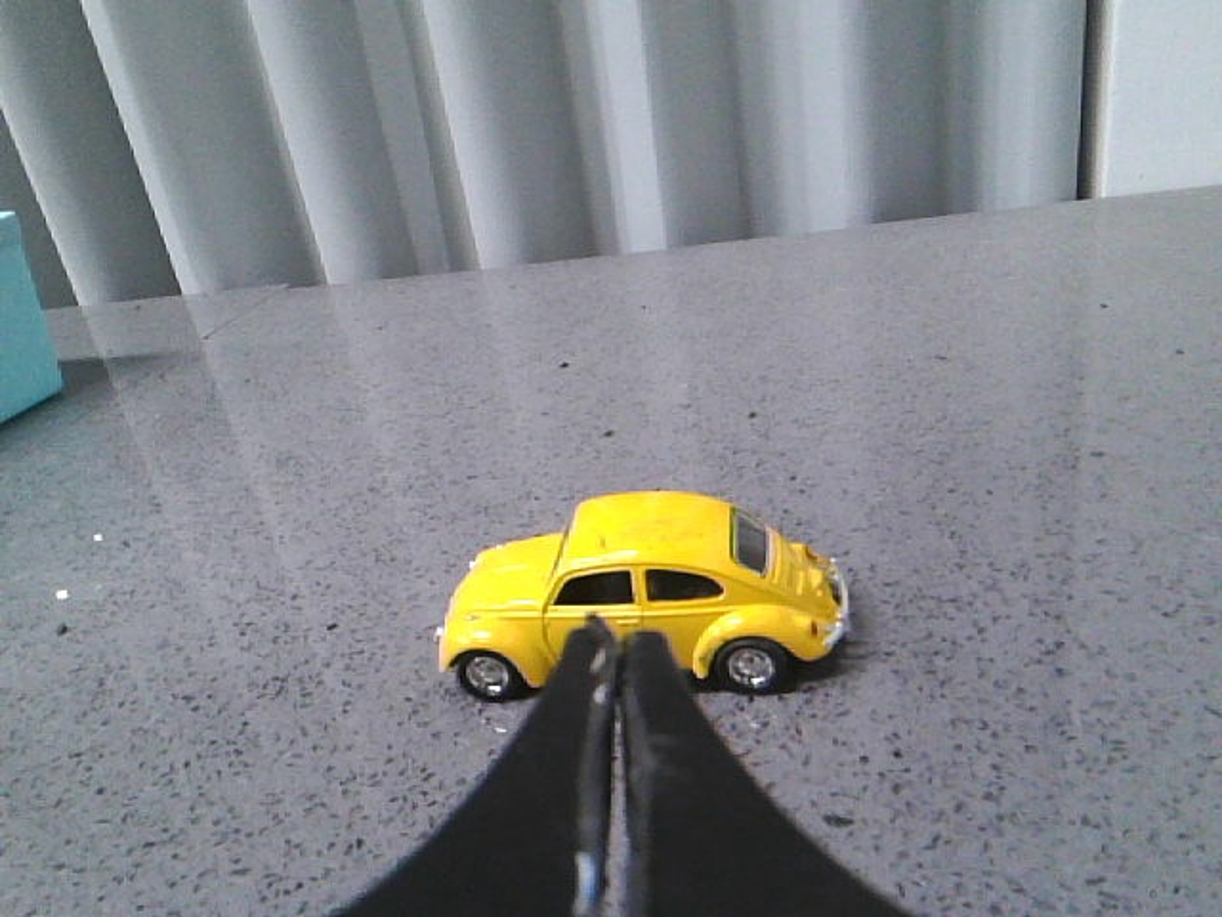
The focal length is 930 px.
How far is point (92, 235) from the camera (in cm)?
73.0
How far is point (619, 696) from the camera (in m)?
0.10
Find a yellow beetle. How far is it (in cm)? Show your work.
Location: (745, 602)
Edge pixels: (453, 599), (844, 588)
Size in pixels = √((844 − 453)² + (599 − 588)²) = 391 px
Real size ≈ 10.4 cm
Depth = focal length × real size ÷ size in pixels = 930 × 10.4 ÷ 391 = 24.7 cm
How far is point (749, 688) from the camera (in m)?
0.23
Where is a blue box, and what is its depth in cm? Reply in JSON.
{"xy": [31, 377], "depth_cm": 53.1}
